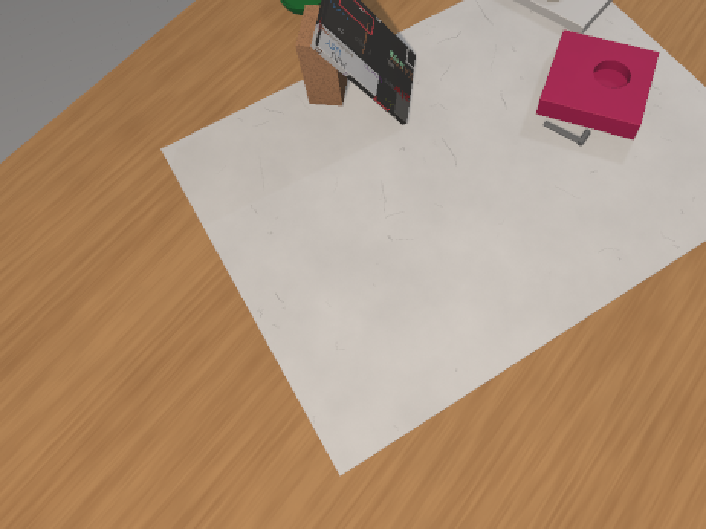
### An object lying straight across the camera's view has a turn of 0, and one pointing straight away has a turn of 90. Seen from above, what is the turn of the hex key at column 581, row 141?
36 deg

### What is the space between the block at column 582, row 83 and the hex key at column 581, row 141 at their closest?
0.5 centimetres

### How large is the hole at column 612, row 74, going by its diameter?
3.3 centimetres

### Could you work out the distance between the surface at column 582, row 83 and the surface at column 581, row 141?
5.4 centimetres

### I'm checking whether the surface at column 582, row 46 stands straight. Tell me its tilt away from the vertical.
90 deg

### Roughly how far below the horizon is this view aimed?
65 deg

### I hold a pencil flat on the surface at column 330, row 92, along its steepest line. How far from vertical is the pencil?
0 deg

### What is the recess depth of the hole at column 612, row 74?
1.2 centimetres

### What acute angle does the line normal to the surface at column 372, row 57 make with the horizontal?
37 deg

